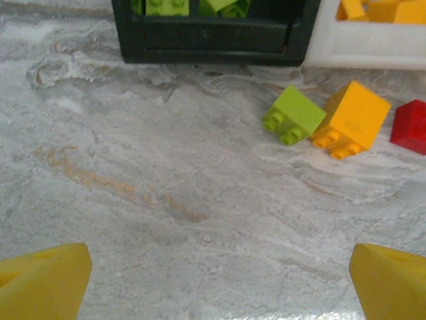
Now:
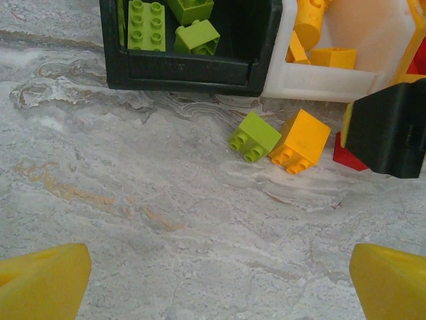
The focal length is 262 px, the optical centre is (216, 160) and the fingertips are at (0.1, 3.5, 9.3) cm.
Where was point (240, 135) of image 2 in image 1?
[275, 114]
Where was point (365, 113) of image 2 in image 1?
out of view
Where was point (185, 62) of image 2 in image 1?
[209, 27]
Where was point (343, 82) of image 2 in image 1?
[410, 42]
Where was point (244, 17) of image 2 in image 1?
out of view
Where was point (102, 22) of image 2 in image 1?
out of view
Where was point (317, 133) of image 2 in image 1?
[372, 110]
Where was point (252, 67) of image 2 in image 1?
[292, 30]
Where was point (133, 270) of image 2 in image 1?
[155, 262]
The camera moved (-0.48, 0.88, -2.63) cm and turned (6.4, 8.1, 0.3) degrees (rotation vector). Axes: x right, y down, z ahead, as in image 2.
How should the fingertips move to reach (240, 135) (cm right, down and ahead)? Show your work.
Same point in image 1: (275, 114)
Lens distortion: small
Corrected for the turn = (275, 114) rotated by (-6.4, -8.1, -0.3) degrees = (236, 144)
Disparity in y = 144 - 135 = 9 px, too small to triangulate
Depth ~ 20.2 cm
Right of the camera = (x - centre x) * depth / focal length = (240 - 216) * 20.2 / 262 = 1.9 cm
Down from the camera = (y - centre y) * depth / focal length = (135 - 160) * 20.2 / 262 = -1.9 cm
Offset = (right, down, depth) - fingertips = (1.9, -1.9, 20.2) - (0.1, 3.5, 9.3) = (1.8, -5.4, 10.9) cm
Between the fingers? no
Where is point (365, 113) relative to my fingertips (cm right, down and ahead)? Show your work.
Same point in image 1: out of view, so can't triangulate
Depth ~ 18.6 cm
Right of the camera = (x - centre x) * depth / focal length = (365 - 216) * 18.6 / 262 = 10.6 cm
Down from the camera = (y - centre y) * depth / focal length = (113 - 160) * 18.6 / 262 = -3.3 cm
Offset = (right, down, depth) - fingertips = (10.6, -3.3, 18.6) - (0.1, 3.5, 9.3) = (10.5, -6.8, 9.3) cm
Between the fingers? no
